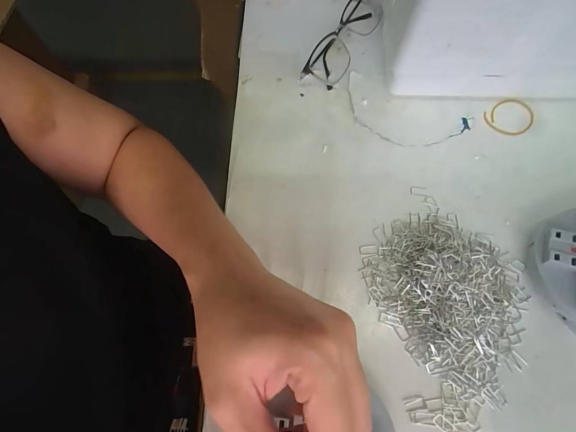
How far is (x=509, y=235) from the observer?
30.1cm

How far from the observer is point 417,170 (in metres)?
0.329

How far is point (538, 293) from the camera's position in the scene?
28.1cm

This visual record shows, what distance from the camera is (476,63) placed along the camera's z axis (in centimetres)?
30.8

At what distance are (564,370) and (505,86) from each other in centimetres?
26.2

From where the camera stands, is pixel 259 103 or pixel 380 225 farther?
pixel 259 103

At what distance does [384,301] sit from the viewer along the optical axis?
28.2 centimetres

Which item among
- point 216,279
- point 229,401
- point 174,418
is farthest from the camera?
point 174,418

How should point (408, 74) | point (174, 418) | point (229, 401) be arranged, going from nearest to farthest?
point (229, 401) → point (408, 74) → point (174, 418)

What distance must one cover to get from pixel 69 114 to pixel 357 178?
254 millimetres

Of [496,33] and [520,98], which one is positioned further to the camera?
[520,98]

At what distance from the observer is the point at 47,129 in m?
0.233

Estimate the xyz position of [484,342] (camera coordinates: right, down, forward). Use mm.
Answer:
(156, 100, 265)

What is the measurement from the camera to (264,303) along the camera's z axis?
0.569ft

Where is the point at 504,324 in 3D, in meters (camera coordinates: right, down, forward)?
(0.176, 0.088, 0.271)

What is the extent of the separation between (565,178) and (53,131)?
0.446m

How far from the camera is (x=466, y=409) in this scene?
253mm

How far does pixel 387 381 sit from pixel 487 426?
7.5 centimetres

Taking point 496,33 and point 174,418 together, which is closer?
point 496,33

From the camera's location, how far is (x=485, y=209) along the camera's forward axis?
312 millimetres

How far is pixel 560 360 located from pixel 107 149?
413 mm

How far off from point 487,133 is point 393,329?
0.226 metres

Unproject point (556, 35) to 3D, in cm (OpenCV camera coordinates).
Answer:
(22.5, -15.1, 28.0)
